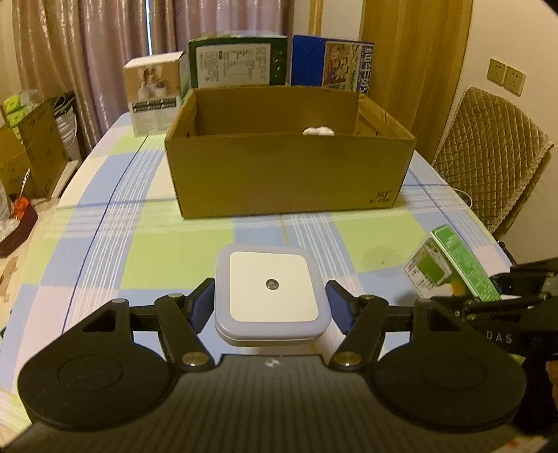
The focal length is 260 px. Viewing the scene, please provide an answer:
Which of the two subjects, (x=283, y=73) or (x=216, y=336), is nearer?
(x=216, y=336)

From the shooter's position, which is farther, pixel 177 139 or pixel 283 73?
pixel 283 73

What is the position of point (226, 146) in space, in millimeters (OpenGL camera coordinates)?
(-53, 87, -294)

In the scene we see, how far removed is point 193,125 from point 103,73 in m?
1.346

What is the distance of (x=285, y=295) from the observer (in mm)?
132

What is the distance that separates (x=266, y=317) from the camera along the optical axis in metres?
0.123

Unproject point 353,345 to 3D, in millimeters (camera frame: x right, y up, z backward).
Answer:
(24, -36, -67)

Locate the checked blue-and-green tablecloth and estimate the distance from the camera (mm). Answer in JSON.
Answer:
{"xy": [104, 244], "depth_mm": 323}

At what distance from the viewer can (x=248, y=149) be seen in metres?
0.299

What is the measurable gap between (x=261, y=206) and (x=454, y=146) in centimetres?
89.4

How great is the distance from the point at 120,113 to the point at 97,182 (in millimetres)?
1270

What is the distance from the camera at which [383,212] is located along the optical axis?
0.398 metres

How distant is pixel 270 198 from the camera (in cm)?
35.8

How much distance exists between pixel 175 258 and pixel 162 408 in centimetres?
29.4

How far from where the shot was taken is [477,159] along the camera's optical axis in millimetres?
703

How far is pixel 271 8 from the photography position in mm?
1114

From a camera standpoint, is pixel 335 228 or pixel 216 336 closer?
pixel 216 336

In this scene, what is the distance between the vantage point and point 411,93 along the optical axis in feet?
2.581

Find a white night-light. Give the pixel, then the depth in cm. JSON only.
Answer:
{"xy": [272, 296], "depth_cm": 13.2}
